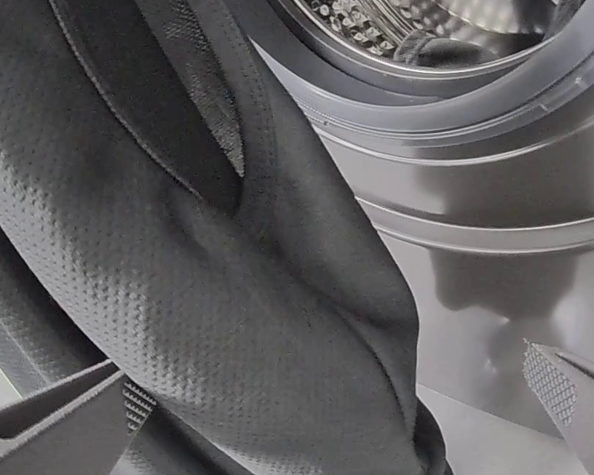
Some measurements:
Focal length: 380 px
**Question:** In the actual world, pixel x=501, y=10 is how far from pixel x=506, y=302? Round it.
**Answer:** About 35 cm

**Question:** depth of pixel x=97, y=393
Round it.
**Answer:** About 8 cm

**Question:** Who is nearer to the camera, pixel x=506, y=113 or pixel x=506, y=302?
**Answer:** Pixel x=506, y=113

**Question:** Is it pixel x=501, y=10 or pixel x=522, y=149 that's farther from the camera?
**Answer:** Pixel x=501, y=10

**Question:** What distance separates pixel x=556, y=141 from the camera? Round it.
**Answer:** About 14 cm

